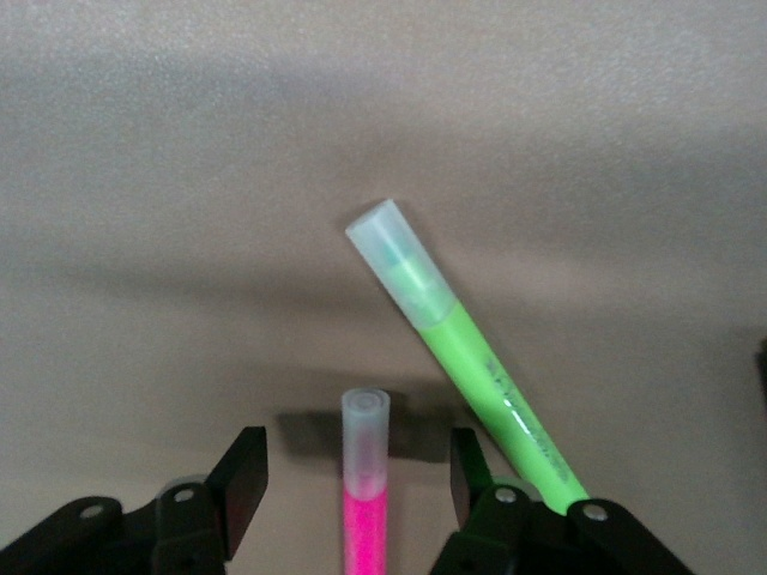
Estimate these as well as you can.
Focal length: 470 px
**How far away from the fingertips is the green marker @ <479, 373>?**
57 mm

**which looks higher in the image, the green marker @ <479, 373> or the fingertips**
the green marker @ <479, 373>

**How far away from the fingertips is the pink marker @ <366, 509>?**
14 mm

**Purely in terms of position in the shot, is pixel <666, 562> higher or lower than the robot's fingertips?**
lower

